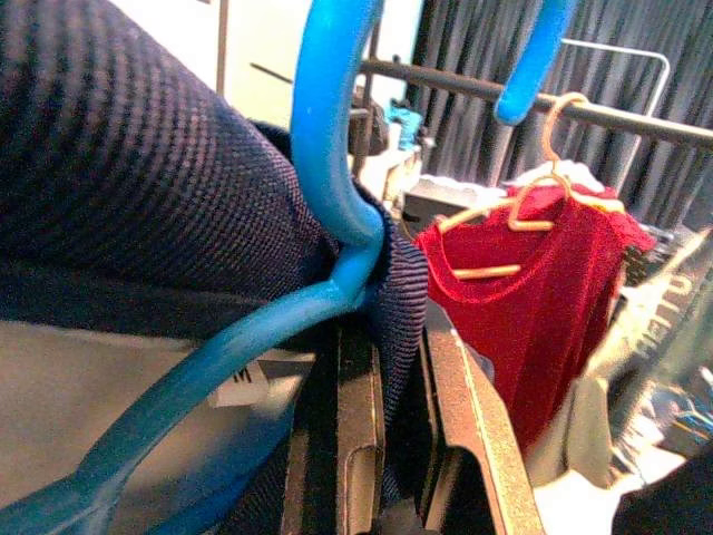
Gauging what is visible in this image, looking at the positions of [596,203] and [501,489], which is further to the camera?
[596,203]

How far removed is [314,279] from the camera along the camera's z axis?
0.078 m

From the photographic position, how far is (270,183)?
0.216 ft

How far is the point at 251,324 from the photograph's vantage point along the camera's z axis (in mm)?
70

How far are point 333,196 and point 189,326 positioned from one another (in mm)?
31

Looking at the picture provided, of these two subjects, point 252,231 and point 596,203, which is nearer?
point 252,231

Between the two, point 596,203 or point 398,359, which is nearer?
point 398,359

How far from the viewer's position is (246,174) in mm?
63

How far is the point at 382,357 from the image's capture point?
76mm

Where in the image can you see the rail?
(602, 110)

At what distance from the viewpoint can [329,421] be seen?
6.8 cm

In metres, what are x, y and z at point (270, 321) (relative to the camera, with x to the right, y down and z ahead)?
(-0.013, 0.010, 0.070)

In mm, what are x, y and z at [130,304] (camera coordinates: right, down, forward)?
(-34, 7, 67)

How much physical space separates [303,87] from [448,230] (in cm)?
43.9

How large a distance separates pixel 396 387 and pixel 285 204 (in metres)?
0.036

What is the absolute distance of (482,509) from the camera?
61 millimetres

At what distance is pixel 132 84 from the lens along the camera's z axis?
0.056m

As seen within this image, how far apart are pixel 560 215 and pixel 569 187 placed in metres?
0.030
